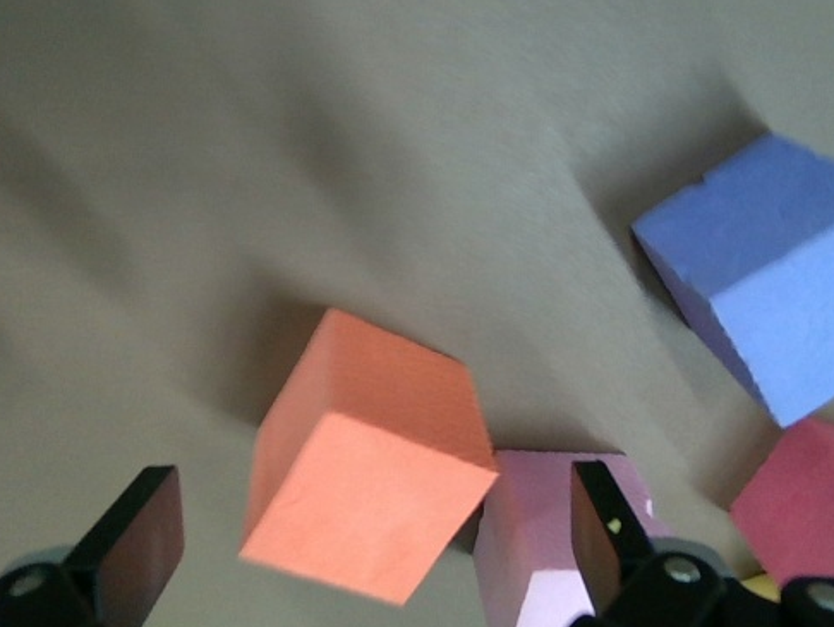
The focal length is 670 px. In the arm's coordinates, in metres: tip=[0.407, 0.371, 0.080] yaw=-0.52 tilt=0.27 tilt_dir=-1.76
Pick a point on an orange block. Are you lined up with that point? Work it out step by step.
Orange block: at (366, 457)
Going straight down, the gripper lands at: (367, 308)
Error right in the image ≈ -0.003 m
Error up in the image ≈ -0.019 m
Image right, in the arm's axes = (cos(yaw), sin(yaw)) = (cos(-0.52), sin(-0.52)) = (0.868, -0.497)
Image up, in the arm's axes = (-sin(yaw), cos(yaw)) = (0.497, 0.868)
Move = error right × image right + error up × image up = -0.003 × (0.868, -0.497) + (-0.019) × (0.497, 0.868) = (-0.012, -0.015) m
New position = tip + move = (0.407, 0.371) + (-0.012, -0.015) = (0.395, 0.356) m
Length of the move = √((-0.012)² + (-0.015)²) = 0.019 m
Lined up (within 0.02 m)? 0.019 < 0.02, so yes
